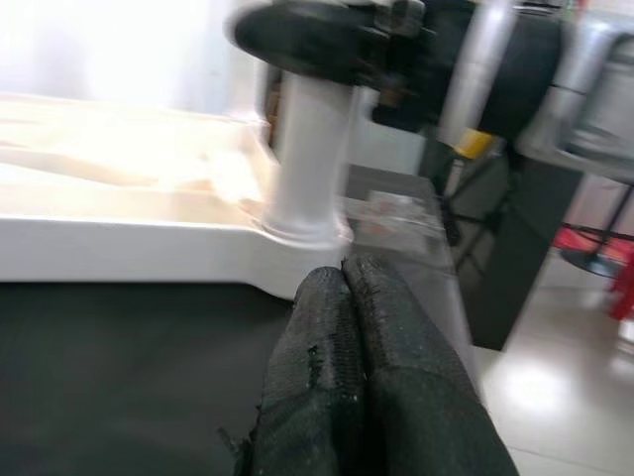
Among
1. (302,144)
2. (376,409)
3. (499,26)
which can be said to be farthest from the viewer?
(302,144)

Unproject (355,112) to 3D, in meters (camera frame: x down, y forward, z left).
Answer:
(-0.069, 0.221, -0.018)

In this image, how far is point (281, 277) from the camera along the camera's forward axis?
251mm

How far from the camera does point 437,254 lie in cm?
40.2

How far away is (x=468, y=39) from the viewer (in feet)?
0.484

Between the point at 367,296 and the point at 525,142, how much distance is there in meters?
0.125

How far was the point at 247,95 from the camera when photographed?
49.0cm

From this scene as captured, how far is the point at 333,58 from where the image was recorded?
175 millimetres

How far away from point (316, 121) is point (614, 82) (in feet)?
0.429

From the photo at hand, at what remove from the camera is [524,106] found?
15.4 centimetres

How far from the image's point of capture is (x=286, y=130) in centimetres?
23.3

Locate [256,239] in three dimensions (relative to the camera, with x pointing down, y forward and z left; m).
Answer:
(0.000, 0.254, 0.041)

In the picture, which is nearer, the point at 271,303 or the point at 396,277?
the point at 396,277

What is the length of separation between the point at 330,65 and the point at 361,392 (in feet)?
0.503

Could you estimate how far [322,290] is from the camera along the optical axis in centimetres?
7.8

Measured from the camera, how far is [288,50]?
0.615 ft

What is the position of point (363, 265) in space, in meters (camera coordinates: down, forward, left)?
(0.005, 0.085, -0.009)

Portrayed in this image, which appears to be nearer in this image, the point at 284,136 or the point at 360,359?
the point at 360,359

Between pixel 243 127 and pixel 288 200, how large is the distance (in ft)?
0.785

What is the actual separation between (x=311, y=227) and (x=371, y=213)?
232 millimetres

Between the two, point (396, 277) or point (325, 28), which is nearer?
point (396, 277)

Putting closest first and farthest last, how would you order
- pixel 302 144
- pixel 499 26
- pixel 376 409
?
pixel 376 409 → pixel 499 26 → pixel 302 144
